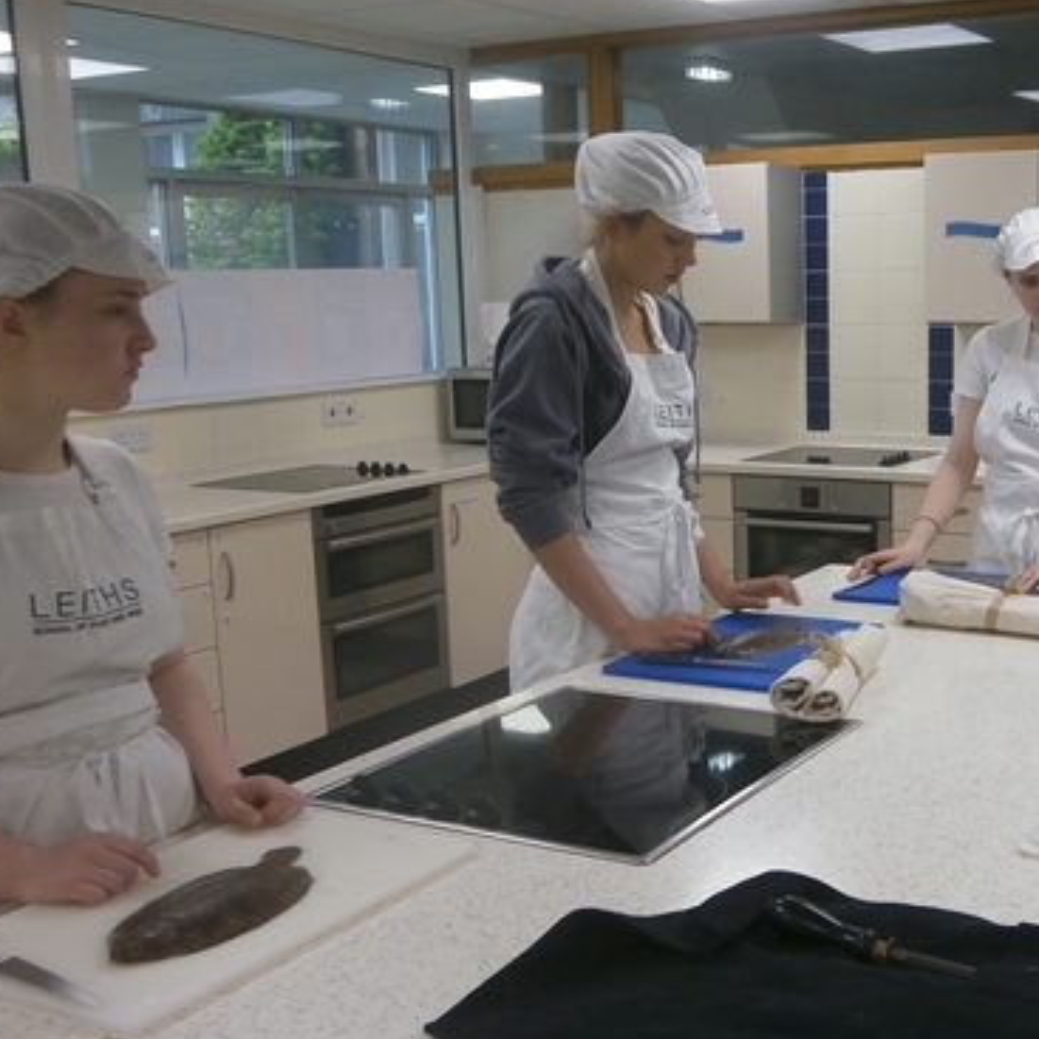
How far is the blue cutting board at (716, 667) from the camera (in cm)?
196.0
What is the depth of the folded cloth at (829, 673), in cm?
177.6
